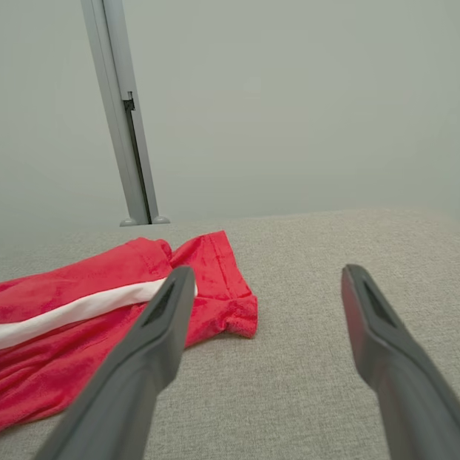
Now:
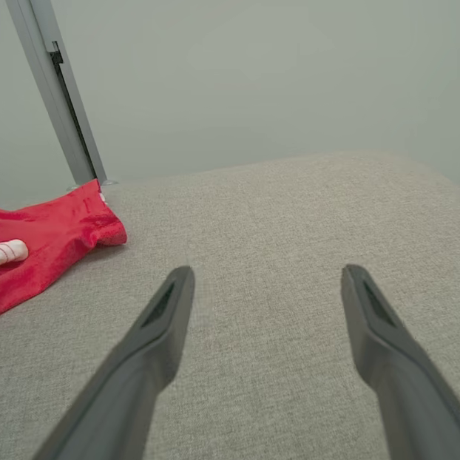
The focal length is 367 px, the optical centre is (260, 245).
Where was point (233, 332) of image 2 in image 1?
[299, 374]
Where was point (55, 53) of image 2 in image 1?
[129, 101]
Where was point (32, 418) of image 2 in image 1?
hidden
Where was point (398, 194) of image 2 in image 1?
[447, 255]
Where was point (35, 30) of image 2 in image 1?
[112, 75]
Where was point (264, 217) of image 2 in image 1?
[320, 267]
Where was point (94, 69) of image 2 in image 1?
[160, 116]
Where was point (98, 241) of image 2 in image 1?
hidden
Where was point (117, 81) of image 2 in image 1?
[179, 129]
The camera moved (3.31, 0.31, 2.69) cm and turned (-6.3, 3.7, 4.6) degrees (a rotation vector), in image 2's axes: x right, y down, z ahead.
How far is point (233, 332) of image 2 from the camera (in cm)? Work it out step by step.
Match in image 1: (299, 374)
Lens distortion: small
Corrected for the turn = (299, 374) rotated by (6.3, -3.7, -4.6) degrees = (283, 327)
Disparity in x = 283 − 233 = 50 px
Pixels from centre = 283 − 260 = 23 px
Depth = (focal length × move right − pixels from centre × move ahead) ÷ disparity = (367 × 3.31 − 23 × 2.69) ÷ 50 = (1214.77 − 61.87) ÷ 50 = 1152.9 ÷ 50 = 23.1 cm
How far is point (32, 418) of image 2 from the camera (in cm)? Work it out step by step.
Match in image 1: hidden, so can't triangulate
Estimated depth ≈ 18.8 cm
